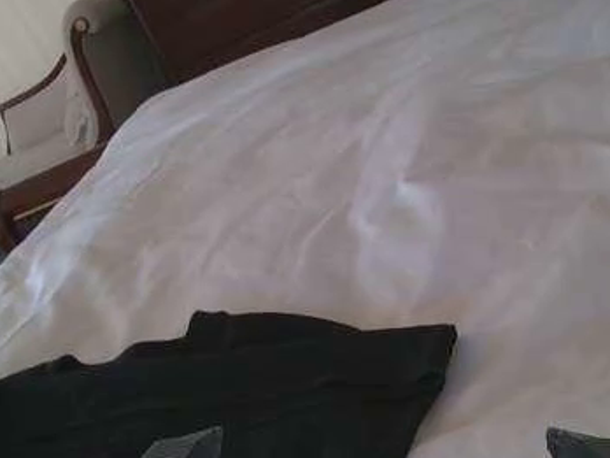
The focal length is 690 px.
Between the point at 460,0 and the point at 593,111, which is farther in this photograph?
the point at 460,0

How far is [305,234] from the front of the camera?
0.639 meters

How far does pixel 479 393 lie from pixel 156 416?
240 millimetres

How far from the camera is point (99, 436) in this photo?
20.02 inches

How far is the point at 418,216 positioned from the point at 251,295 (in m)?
0.156

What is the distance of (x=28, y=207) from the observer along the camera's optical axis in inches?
72.28

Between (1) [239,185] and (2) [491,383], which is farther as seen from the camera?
(1) [239,185]

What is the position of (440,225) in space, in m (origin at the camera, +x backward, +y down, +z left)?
(-0.538, -0.002, -0.107)

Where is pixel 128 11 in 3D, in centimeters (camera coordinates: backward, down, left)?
(-316.3, -95.4, 77.1)

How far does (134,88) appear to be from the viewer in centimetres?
328.5

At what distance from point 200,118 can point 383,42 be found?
1.125 ft

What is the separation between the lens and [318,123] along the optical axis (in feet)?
2.954

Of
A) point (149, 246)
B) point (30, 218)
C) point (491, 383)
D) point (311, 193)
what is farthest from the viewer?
point (30, 218)

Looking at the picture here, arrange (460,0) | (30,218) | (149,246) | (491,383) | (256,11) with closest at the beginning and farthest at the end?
(491,383)
(149,246)
(460,0)
(30,218)
(256,11)

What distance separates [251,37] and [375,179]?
2.548 metres

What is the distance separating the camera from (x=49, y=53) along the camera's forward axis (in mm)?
3810

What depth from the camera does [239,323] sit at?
539 millimetres

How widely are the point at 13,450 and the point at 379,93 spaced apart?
0.580 metres

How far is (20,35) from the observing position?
12.441 feet

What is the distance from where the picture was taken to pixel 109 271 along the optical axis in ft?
2.600

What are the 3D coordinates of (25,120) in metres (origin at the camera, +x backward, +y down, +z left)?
(-3.856, -0.579, 1.500)

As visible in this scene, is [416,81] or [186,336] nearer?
[186,336]

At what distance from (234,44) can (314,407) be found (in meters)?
2.840
